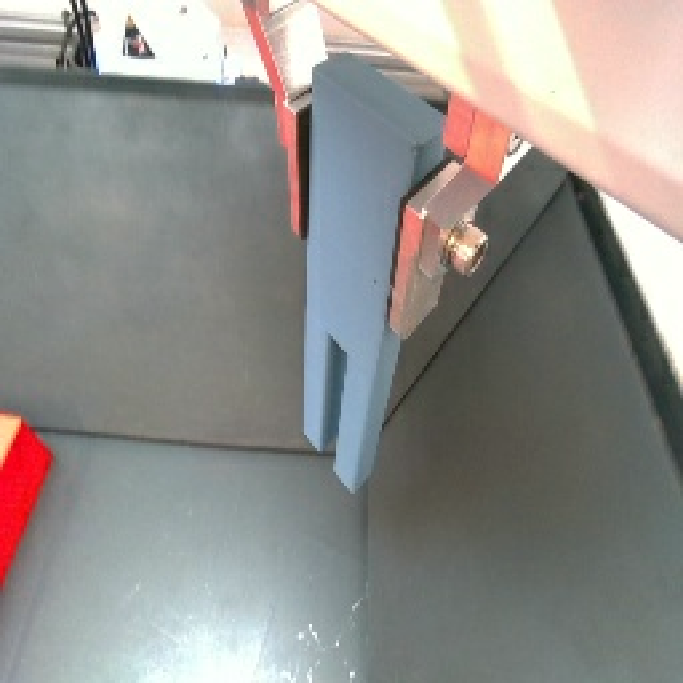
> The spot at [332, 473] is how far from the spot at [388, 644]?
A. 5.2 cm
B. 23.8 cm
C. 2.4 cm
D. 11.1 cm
D.
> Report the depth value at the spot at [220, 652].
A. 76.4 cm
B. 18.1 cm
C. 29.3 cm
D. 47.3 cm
C.
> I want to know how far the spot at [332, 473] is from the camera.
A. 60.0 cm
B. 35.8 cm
B.
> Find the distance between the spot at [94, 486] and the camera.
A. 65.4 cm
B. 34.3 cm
B.
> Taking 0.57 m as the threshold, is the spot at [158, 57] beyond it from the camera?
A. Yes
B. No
B.
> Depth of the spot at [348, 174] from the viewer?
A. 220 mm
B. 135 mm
B.
